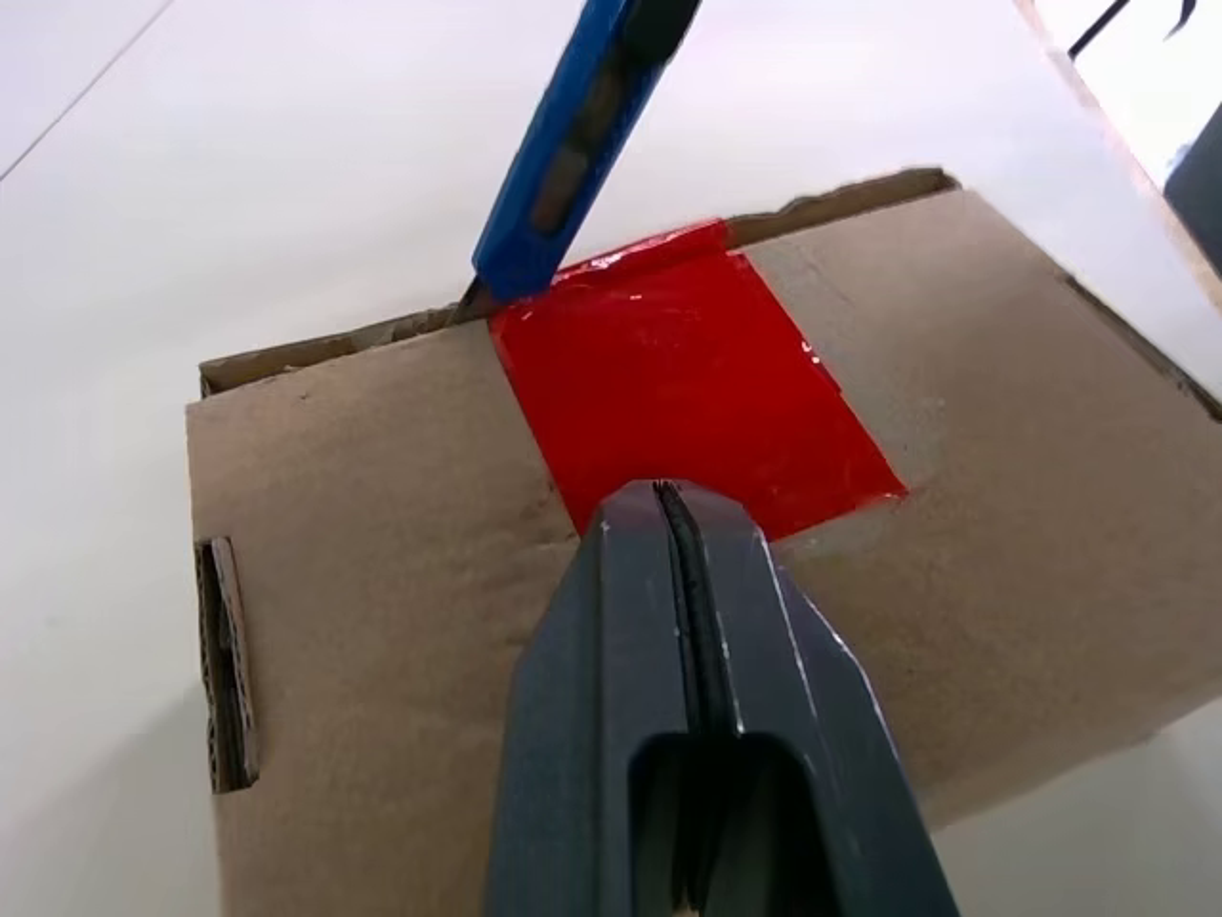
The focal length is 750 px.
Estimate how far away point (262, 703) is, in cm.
9.0
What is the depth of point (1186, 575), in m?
0.101
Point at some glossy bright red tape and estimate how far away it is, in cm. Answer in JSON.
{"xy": [659, 363], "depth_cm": 12.2}
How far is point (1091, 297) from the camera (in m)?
0.134
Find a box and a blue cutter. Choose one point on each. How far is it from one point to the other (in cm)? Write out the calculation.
Box: pixel (1020, 591), depth ≈ 10.0 cm
Blue cutter: pixel (621, 46), depth ≈ 10.2 cm
Offset across the image ≈ 9.2 cm
Depth offset = 10.2 - 10.0 = 0.2 cm
Distance = √(offset across the image² + depth offset²) = √(9.2² + 0.2²) = 9.2 cm
